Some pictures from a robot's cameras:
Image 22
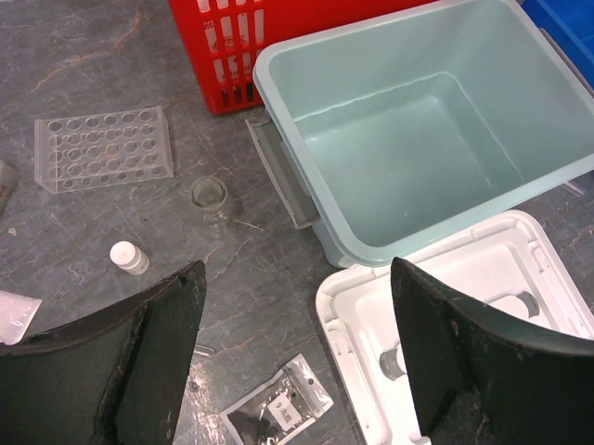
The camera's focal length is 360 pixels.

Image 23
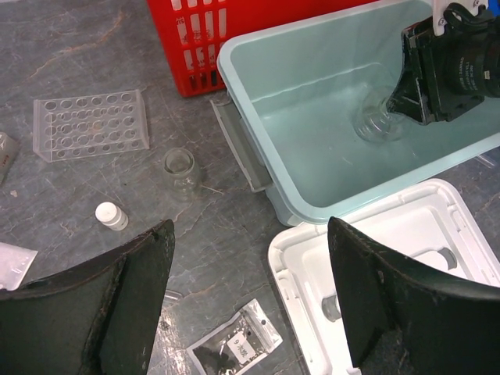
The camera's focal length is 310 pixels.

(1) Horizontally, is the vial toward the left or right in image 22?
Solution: left
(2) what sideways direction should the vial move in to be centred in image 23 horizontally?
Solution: right
